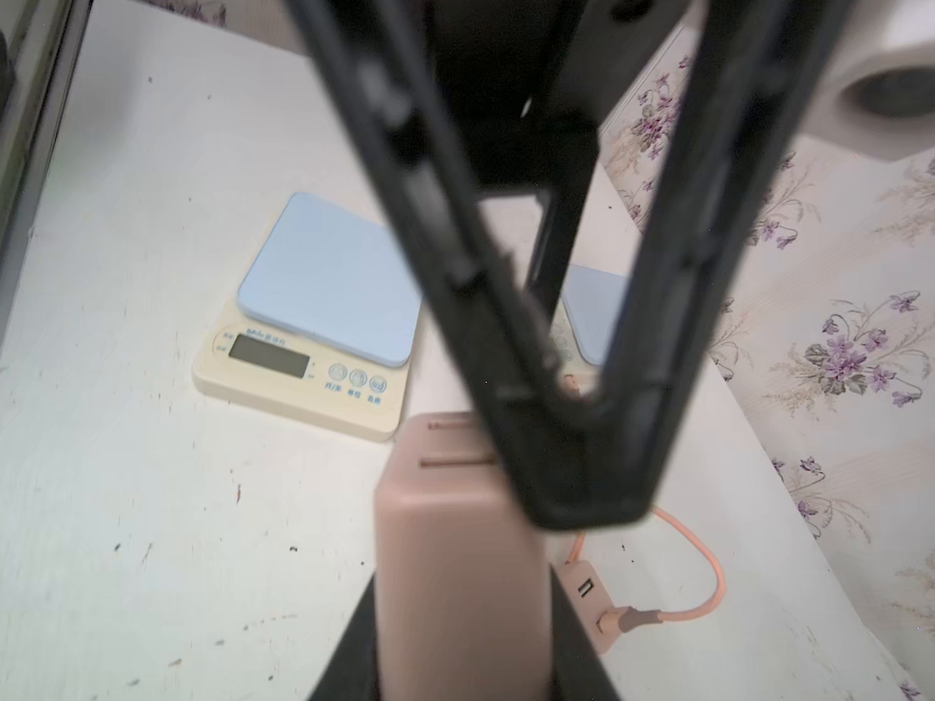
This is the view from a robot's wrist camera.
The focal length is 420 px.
Q: Right or left: which way would the electronic scale at pixel (306, 352) need to move to be horizontally centred in the frame?
A: right
Q: Quick one: left or right to back the gripper off from the pale blue platform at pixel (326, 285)?
A: right
